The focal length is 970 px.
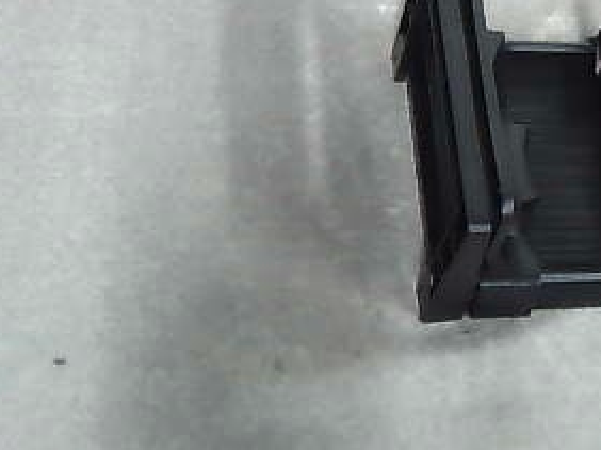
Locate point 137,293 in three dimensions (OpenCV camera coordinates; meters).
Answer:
(-0.058, 0.025, 0.359)

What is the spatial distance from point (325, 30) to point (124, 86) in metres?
0.09

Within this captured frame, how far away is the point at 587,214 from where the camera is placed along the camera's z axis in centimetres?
38.0

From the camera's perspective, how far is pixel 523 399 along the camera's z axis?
0.35 meters

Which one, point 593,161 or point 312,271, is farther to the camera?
point 593,161

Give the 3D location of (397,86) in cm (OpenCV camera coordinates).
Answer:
(4.0, -5.8, 40.6)

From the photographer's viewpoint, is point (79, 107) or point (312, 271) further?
point (79, 107)

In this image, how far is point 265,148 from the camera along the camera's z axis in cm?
38.9

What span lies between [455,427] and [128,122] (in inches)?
6.74

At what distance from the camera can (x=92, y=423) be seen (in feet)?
1.11

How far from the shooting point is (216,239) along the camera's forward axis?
37.0cm

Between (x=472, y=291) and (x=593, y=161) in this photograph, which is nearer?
(x=472, y=291)

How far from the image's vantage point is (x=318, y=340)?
1.163ft

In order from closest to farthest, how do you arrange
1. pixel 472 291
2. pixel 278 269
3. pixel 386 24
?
pixel 472 291, pixel 278 269, pixel 386 24

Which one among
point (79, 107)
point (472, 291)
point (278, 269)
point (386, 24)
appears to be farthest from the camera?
point (386, 24)

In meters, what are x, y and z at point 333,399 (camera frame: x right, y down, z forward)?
(0.012, 0.062, 0.345)

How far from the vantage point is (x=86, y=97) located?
0.39m

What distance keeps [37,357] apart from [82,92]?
0.11 meters

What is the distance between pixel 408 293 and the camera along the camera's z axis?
365mm

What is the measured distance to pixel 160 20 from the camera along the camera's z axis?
0.41 meters

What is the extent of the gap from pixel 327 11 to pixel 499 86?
8.1cm

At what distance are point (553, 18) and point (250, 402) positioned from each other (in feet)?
0.72

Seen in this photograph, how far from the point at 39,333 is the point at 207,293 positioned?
5.8 centimetres
